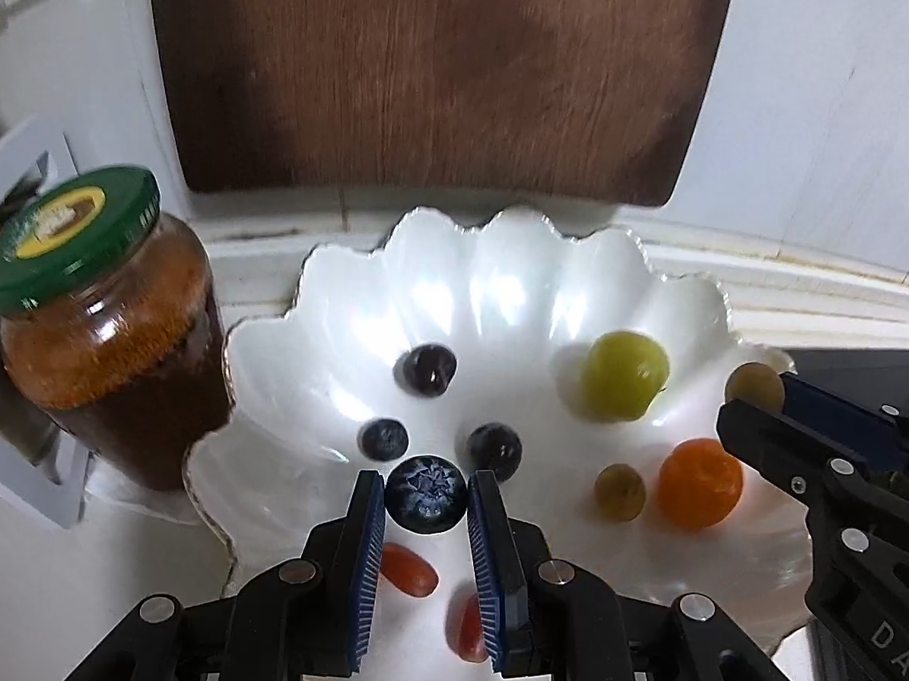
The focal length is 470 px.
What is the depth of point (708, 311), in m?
0.233
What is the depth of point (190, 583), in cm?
18.8
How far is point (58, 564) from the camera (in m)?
0.182
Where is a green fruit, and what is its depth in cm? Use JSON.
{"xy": [627, 368], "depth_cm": 21.9}
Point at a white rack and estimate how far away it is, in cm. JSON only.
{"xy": [43, 485], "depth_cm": 16.6}
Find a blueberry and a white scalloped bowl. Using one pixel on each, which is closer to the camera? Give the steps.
Blueberry: at (424, 488), depth ~ 11.8 cm
White scalloped bowl: at (516, 296), depth ~ 27.5 cm
Comparison: 11.8 < 27.5
Closer to the camera: blueberry
